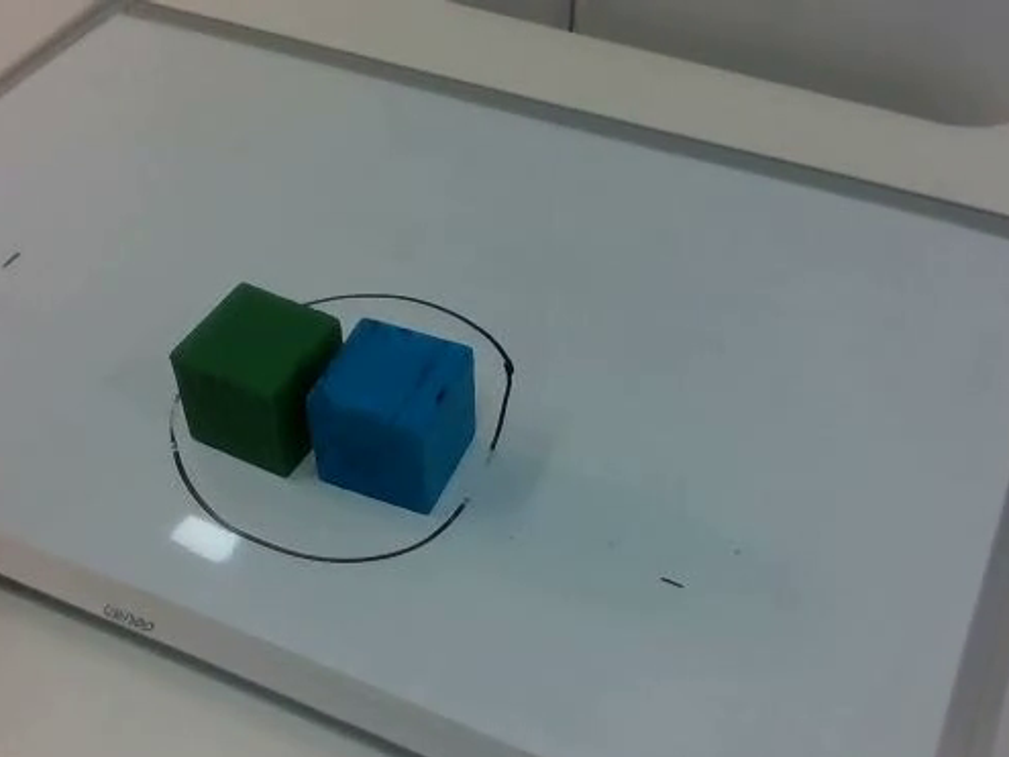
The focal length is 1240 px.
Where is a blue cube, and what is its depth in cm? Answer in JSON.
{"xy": [392, 407], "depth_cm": 46.0}
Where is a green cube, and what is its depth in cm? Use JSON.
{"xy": [247, 366], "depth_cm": 47.7}
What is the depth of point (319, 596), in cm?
46.8
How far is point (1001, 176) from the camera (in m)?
0.644
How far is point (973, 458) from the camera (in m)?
0.509
